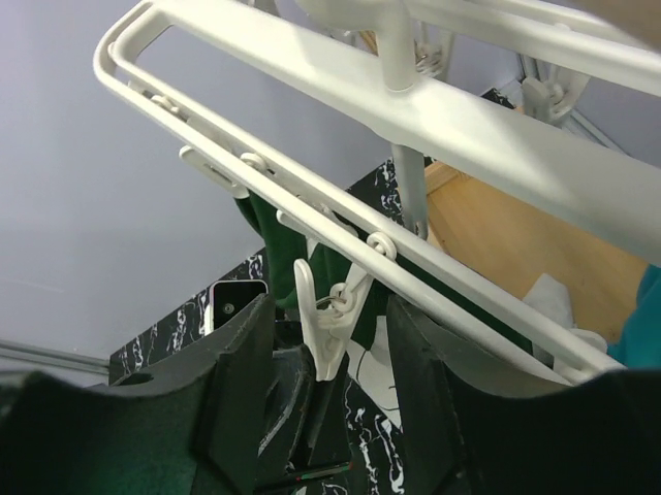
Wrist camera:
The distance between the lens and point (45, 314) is 85.2 centimeters.
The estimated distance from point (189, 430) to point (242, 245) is 82.4 centimeters.
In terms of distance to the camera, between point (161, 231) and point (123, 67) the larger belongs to point (161, 231).
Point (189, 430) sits 6.3 centimeters from the camera.
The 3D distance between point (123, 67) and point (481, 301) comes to 19.5 centimeters.
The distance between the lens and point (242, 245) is 86.7 centimeters.
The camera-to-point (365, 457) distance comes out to 58.6 centimeters.
